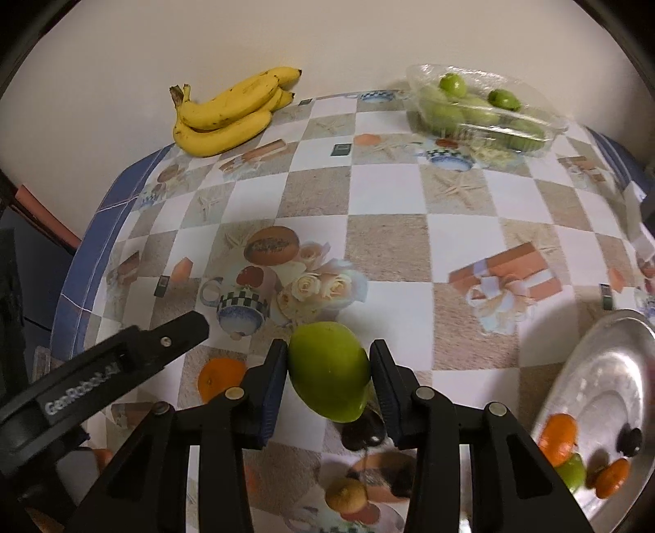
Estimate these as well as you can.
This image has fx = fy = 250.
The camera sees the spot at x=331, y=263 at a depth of 19.0 cm.
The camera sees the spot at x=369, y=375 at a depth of 10.8 cm.
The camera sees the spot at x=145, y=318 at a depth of 21.7 cm.
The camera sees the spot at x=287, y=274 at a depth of 19.6 cm.
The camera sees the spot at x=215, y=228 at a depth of 23.8 cm.
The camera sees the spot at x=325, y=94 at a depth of 31.5 cm.
